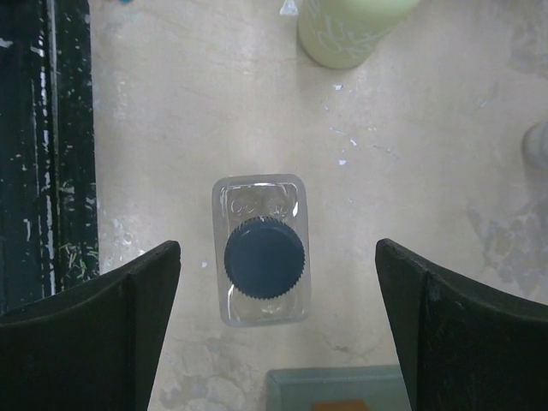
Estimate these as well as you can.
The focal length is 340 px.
Which is more close to camera, the point at (472, 388) or the point at (211, 315)? The point at (472, 388).
The point at (358, 336) or the point at (247, 304): which one is nearer the camera? The point at (247, 304).
Given the point at (225, 364) and the point at (164, 296), return the one closer to the camera. The point at (164, 296).
